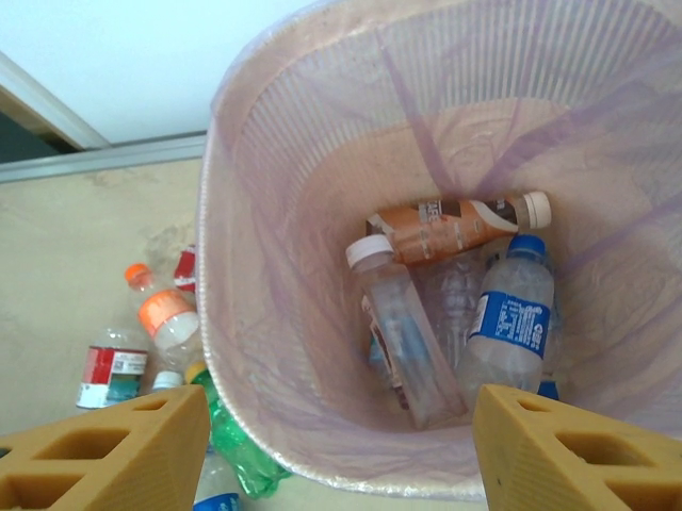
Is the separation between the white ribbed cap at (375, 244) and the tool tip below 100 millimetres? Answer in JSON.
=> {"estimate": false}
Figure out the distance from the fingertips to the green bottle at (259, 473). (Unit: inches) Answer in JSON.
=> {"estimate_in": 13.6}
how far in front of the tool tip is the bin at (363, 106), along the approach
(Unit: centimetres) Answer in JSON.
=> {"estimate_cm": 24.2}
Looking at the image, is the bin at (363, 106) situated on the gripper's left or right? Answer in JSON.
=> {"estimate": "right"}
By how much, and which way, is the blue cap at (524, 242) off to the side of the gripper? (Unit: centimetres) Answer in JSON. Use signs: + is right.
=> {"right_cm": 16.3}
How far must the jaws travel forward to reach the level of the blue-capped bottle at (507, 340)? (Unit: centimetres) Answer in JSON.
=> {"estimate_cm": 19.8}
